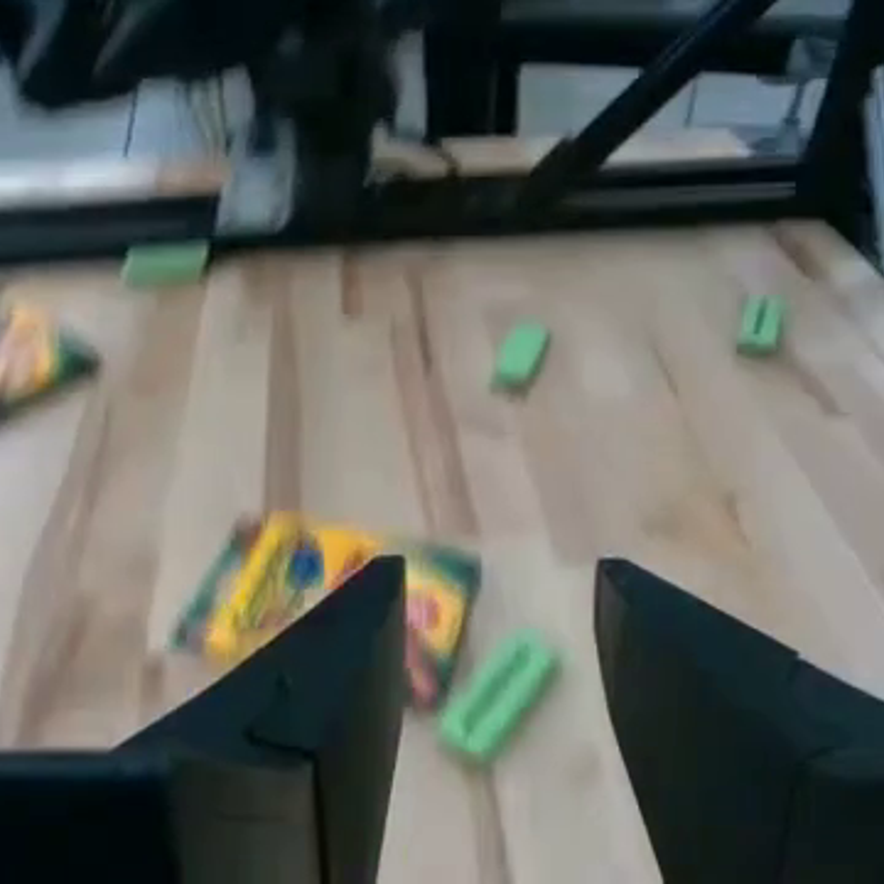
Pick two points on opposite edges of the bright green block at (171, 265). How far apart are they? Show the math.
Actual size ≈ 5.4 cm
Endpoints: (124, 265), (205, 265)
Size in pixels = 205 − 124 = 81 px
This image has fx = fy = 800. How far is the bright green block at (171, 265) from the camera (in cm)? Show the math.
Depth = focal length × actual size ÷ size in pixels = 800 × 5.4 ÷ 81 = 53.3 cm
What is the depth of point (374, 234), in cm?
56.2
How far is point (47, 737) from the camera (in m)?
0.292
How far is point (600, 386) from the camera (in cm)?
44.3
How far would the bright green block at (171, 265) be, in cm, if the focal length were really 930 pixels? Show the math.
Depth = focal length × actual size ÷ size in pixels = 930 × 5.4 ÷ 81 = 62.0 cm
